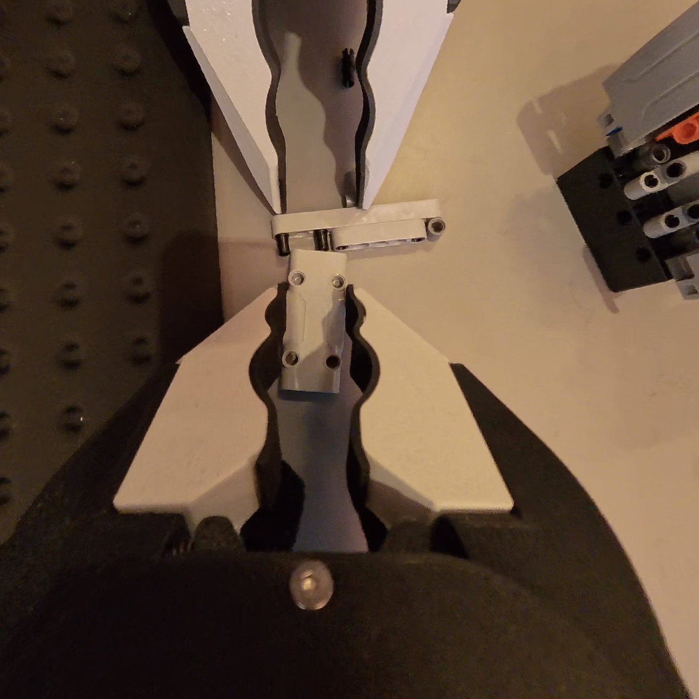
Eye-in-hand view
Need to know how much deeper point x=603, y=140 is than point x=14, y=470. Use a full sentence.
Measured from the camera, point x=603, y=140 sits behind point x=14, y=470 by 2.3 inches.

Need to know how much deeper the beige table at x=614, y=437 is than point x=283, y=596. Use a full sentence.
Measured from the camera, the beige table at x=614, y=437 sits behind point x=283, y=596 by 4.8 inches.

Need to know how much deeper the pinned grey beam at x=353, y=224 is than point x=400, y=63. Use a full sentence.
Measured from the camera, the pinned grey beam at x=353, y=224 sits behind point x=400, y=63 by 1.8 inches.

